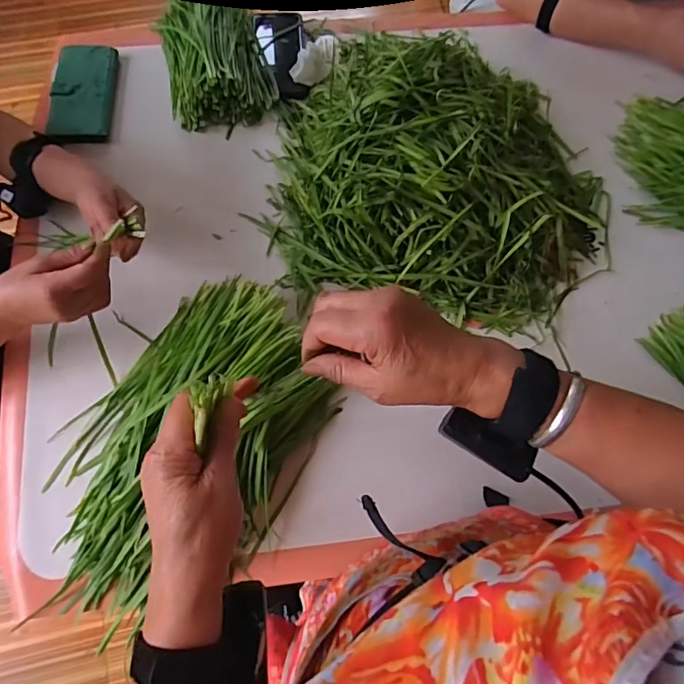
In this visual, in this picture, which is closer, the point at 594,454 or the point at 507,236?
the point at 594,454

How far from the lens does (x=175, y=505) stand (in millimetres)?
280

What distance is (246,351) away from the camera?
52.3 cm

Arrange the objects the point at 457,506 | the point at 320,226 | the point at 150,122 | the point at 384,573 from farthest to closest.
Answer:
the point at 150,122 → the point at 320,226 → the point at 457,506 → the point at 384,573

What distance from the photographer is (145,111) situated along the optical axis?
702mm

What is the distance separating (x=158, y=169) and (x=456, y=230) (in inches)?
16.24

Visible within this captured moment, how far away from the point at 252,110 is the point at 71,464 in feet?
1.707

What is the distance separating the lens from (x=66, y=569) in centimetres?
50.9

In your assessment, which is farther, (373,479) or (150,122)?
(150,122)

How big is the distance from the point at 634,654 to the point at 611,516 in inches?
3.46

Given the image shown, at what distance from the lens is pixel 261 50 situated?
2.457 feet

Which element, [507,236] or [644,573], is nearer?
[644,573]

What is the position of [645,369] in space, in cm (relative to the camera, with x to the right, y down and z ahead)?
(37.9, 3.4, 60.7)

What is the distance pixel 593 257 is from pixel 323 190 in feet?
1.211

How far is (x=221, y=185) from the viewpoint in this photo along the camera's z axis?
2.182 feet

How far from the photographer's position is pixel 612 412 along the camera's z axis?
306 millimetres

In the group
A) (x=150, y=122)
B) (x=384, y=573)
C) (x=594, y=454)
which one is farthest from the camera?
(x=150, y=122)

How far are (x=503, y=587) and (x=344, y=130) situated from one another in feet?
1.716

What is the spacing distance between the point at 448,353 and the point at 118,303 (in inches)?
17.65

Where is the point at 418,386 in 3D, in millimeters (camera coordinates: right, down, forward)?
(49, 28, 312)

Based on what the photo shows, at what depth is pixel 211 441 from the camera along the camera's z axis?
1.023 feet

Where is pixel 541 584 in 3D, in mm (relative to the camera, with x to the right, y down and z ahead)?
(84, 102, 204)

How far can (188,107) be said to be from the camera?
0.679 meters
